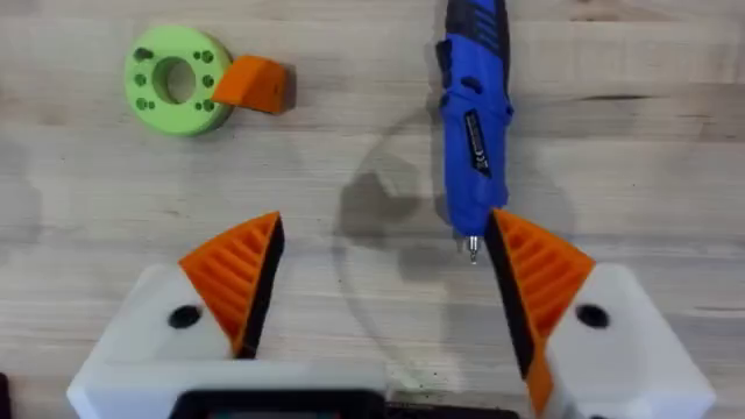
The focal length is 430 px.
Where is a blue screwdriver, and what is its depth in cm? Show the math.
Pixel: (474, 47)
Edge pixels: (445, 132), (505, 129)
Size in pixels = √((505 - 445)² + (132 - 129)²) = 60 px
True size ≈ 4.5 cm
Depth = focal length × true size / size in pixels = 430 × 4.5 / 60 = 32.2 cm
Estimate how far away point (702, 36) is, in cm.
32.9
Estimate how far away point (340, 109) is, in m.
0.359
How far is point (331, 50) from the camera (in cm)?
35.3
